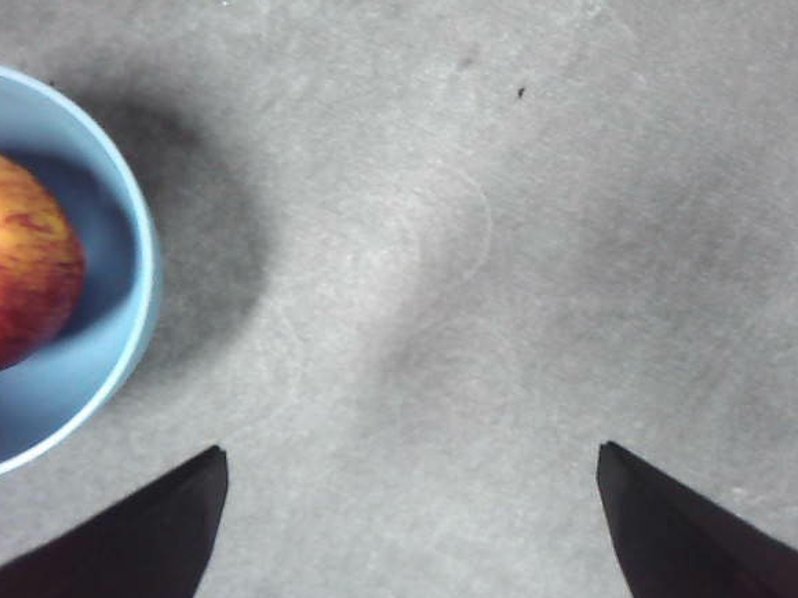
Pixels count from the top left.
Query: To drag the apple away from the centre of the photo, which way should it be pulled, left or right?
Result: Left.
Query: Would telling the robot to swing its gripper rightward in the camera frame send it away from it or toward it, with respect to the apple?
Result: Away from it.
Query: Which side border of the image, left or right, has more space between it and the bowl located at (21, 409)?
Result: Right.
